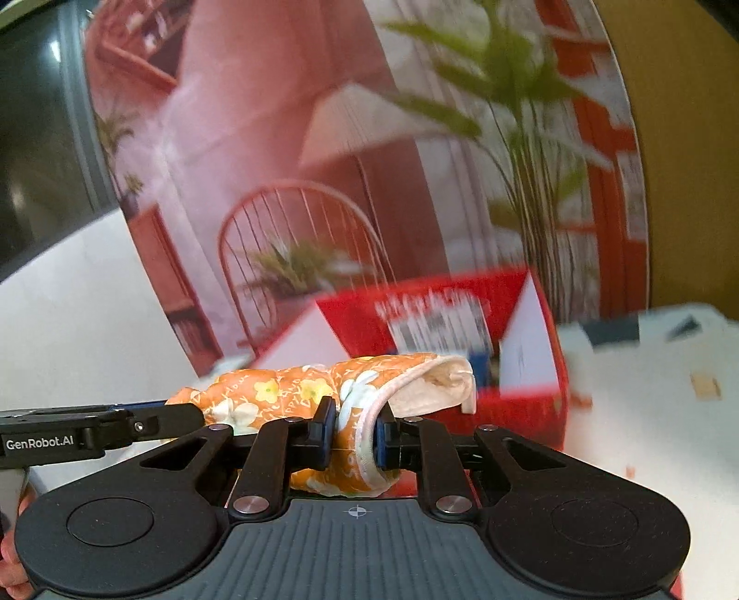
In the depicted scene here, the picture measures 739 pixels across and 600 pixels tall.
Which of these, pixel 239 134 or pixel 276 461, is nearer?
pixel 276 461

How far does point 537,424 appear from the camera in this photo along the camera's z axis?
209 mm

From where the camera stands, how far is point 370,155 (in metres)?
0.57

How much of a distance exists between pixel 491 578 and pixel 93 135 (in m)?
1.62

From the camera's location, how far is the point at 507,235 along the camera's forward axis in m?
0.56

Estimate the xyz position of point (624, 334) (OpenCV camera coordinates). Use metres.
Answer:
(0.395, 0.019, 0.394)

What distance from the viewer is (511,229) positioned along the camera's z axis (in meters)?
0.55

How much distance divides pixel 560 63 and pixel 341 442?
24.60 inches

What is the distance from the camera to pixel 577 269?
0.53m

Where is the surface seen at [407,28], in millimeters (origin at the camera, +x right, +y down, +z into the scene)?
(88, -498, 423)

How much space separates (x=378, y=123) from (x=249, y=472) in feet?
1.99

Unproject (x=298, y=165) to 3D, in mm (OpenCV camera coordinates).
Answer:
(-112, -306, 623)

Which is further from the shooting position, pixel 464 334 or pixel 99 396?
pixel 99 396

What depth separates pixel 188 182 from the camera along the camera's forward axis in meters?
0.72

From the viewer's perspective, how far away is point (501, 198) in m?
0.53

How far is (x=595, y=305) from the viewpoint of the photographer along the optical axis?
0.54 m

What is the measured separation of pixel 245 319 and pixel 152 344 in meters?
0.53

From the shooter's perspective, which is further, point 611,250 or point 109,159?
point 109,159

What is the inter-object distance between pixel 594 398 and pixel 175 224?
95.7cm

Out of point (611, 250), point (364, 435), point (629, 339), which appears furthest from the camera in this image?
point (611, 250)

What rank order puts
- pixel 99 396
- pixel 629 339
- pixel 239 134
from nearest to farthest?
pixel 629 339
pixel 239 134
pixel 99 396

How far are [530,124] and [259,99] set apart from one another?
51.1cm

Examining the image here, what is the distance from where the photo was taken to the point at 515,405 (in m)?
0.21
